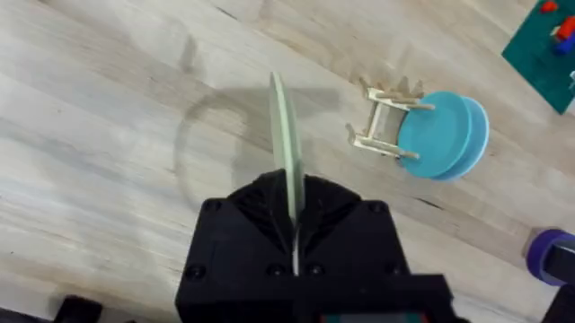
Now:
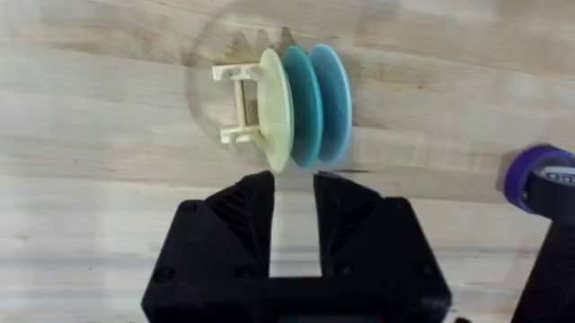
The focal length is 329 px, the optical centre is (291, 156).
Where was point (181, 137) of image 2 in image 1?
[324, 132]
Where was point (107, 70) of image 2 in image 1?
[299, 66]
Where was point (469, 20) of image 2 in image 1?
[533, 120]
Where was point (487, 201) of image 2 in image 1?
[513, 263]
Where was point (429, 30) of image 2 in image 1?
[508, 118]
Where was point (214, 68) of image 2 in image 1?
[370, 89]
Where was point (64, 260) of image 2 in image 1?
[191, 202]
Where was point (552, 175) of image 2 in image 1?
[571, 250]
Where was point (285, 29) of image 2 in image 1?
[420, 81]
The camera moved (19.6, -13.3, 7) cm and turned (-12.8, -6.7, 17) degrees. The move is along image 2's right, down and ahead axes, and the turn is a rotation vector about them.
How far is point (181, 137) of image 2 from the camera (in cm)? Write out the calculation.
Match in image 1: (324, 132)
Lens distortion: small
Without the rotation = (324, 132) rotated by (12.8, 6.7, -17) degrees = (345, 40)
Shift in x = 345 − 181 = 164 px
Pixels from centre = 345 − 291 = 54 px
Depth = (focal length × move right − pixels from centre × move ahead) ÷ shift = (329 × 19.6 − 54 × 7) ÷ 164 = (6448.4 − 378) ÷ 164 = 6070.4 ÷ 164 = 37.0 cm
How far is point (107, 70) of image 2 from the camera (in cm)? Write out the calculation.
Match in image 1: (299, 66)
Lens distortion: small
Without the rotation = (299, 66) rotated by (12.8, 6.7, -17) degrees = (299, -24)
Shift in x = 299 − 107 = 192 px
Pixels from centre = 299 − 291 = 8 px
Depth = (focal length × move right − pixels from centre × move ahead) ÷ shift = (329 × 19.6 − 8 × 7) ÷ 192 = (6448.4 − 56) ÷ 192 = 6392.4 ÷ 192 = 33.3 cm
